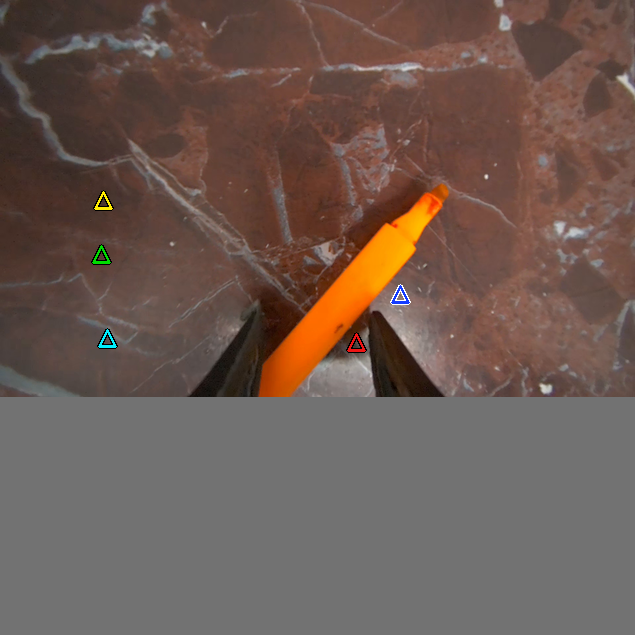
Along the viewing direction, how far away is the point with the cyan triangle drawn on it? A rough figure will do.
4in

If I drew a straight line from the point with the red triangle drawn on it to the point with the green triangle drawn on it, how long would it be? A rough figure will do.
5in

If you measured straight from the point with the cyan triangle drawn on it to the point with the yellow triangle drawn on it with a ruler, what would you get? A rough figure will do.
2in

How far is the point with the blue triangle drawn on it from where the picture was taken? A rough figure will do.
4in

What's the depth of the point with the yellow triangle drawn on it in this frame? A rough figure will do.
4in

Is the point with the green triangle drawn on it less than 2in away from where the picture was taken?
no

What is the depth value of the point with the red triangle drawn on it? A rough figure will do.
4in

